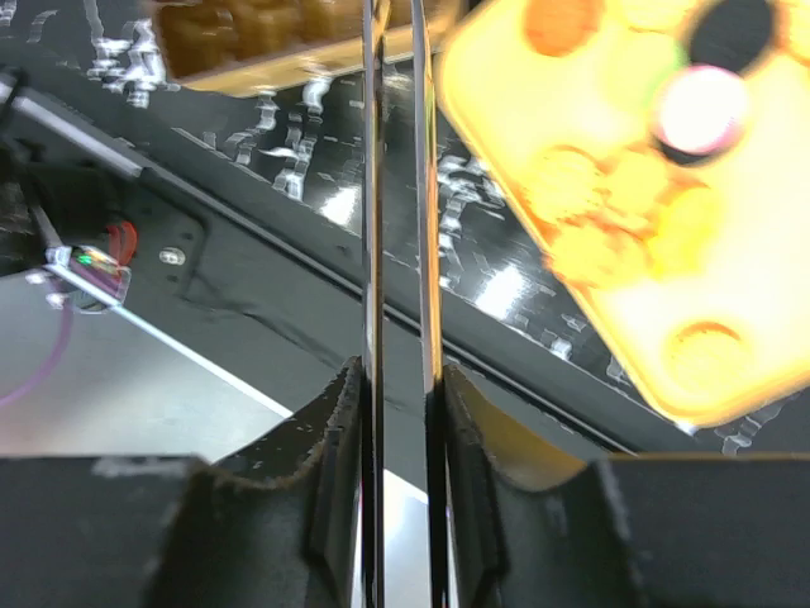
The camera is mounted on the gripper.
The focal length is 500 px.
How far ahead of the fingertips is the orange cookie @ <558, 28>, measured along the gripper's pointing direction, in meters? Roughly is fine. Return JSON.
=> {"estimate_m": 0.23}
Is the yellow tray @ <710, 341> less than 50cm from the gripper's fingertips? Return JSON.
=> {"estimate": true}
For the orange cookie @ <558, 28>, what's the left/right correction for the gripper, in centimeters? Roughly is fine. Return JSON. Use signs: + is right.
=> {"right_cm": 9}
